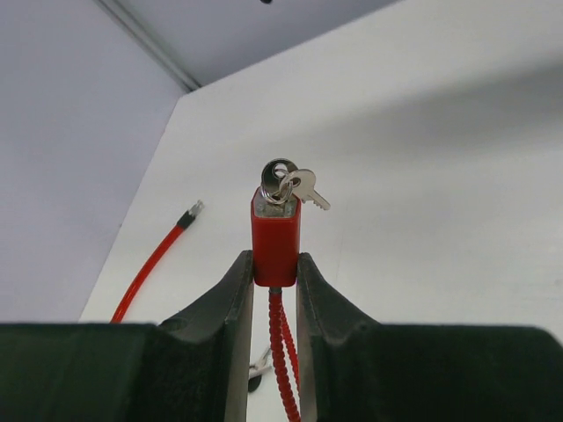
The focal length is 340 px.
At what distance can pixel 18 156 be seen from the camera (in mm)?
508

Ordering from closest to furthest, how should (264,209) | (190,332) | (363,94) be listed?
(190,332) < (264,209) < (363,94)

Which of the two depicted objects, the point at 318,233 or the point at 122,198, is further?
the point at 122,198

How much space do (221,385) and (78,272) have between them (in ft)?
2.013

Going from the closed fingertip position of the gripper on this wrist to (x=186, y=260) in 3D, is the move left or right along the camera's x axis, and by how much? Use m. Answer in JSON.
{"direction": "left", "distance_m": 0.130}

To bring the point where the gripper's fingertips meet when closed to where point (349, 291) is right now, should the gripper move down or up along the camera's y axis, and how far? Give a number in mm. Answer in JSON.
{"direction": "down", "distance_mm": 52}

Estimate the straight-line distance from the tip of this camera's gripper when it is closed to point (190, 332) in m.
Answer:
0.084

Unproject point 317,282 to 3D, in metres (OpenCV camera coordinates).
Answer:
(0.010, 0.021, 0.106)

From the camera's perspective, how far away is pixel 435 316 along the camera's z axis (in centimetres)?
26.8

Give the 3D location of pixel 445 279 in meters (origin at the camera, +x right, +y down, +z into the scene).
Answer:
(0.132, 0.052, 0.278)

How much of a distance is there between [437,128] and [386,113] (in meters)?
0.069

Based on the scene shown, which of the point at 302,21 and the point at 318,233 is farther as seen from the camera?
the point at 302,21

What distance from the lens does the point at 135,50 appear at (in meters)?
0.691

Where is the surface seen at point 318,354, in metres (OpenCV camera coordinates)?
(0.005, 0.018, 0.045)

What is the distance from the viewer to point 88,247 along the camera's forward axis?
0.582 metres

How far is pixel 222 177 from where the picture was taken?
526 mm

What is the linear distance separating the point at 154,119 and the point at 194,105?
3.58 inches

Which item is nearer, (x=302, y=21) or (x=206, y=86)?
(x=302, y=21)

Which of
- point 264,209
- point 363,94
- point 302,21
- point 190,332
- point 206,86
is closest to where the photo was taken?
point 190,332

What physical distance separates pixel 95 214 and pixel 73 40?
12.06 inches

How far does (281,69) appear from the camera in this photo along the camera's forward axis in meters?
0.583

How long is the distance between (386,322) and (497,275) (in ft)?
0.304

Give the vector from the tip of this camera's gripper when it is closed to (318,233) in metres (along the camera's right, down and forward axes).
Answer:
(0.041, 0.001, 0.223)

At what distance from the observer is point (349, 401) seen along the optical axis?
0.133 feet

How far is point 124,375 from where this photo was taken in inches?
1.20

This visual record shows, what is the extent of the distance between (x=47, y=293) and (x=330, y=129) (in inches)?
19.46

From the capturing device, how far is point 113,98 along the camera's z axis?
25.24 inches
